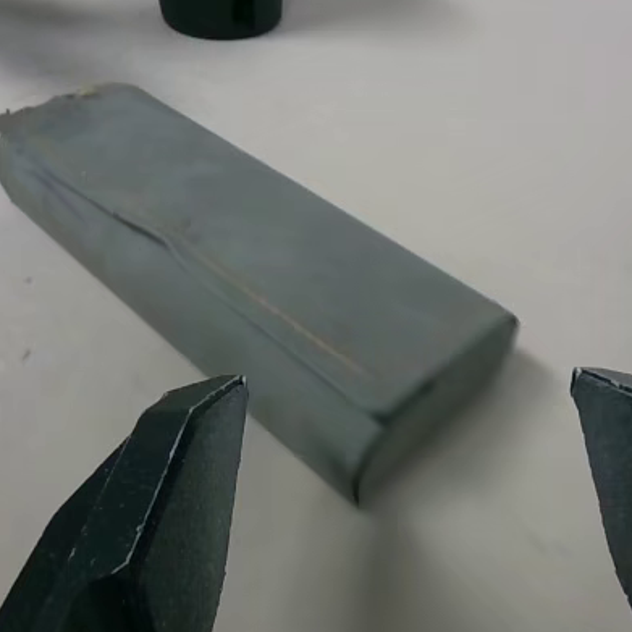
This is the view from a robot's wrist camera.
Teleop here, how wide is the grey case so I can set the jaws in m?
~0.054 meters
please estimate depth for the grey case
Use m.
~0.137 meters
